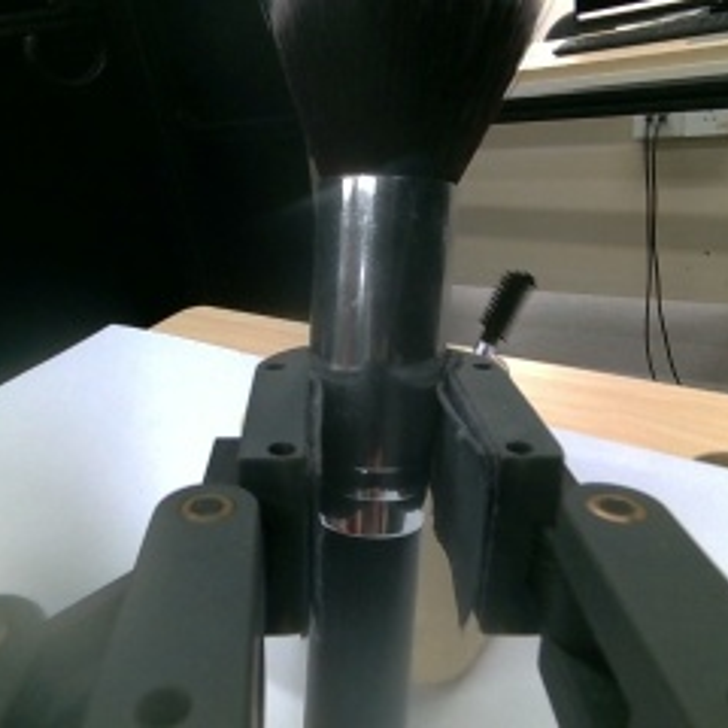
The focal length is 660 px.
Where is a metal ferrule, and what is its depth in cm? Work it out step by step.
Pixel: (383, 213)
Endpoints: (358, 535), (386, 178)
Apparent size = sqrt((386 - 358)^2 + (535 - 178)^2) = 358 px
Actual size ≈ 4.6 cm
Distance from the camera = focal length * actual size / apparent size = 660 * 4.6 / 358 = 8.5 cm
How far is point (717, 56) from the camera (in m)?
1.04
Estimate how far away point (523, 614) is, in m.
0.07
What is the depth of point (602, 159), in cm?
128.3
